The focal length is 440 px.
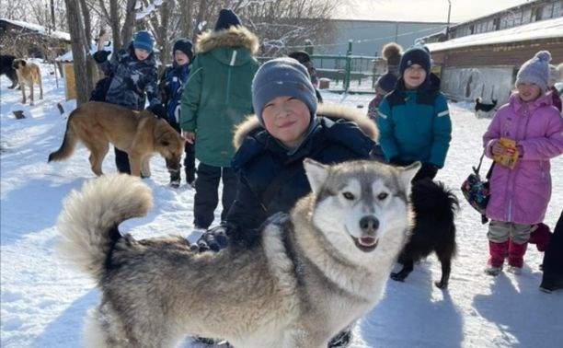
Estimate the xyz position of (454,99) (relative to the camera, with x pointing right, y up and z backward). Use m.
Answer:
(8.21, 3.51, -20.98)

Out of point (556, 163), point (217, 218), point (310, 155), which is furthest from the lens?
point (556, 163)

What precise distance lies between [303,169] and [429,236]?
1.74m

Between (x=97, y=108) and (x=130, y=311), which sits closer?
(x=130, y=311)

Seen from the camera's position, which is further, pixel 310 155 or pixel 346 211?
pixel 310 155

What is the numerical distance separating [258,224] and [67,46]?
2376 centimetres

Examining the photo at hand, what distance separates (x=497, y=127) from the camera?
3.93 m

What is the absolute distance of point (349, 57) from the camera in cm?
2209

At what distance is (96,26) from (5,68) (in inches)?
137

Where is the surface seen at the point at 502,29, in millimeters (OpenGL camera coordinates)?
(13377, 8761, -26797)

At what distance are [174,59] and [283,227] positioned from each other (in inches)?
192

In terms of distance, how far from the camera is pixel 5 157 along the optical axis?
6.91 meters

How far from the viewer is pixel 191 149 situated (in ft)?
20.2

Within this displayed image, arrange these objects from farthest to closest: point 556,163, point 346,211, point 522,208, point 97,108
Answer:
point 556,163 > point 97,108 > point 522,208 > point 346,211

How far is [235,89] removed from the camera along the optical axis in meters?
4.34

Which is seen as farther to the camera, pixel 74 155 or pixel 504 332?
pixel 74 155

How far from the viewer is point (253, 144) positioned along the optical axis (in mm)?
2354

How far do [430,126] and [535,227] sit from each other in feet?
4.54

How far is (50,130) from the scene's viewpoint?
9383 mm

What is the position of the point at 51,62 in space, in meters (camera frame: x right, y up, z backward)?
(-10.97, 5.34, -21.19)

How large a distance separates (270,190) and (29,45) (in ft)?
73.4

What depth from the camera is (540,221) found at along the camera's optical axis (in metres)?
3.84

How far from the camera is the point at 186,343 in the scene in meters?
2.77
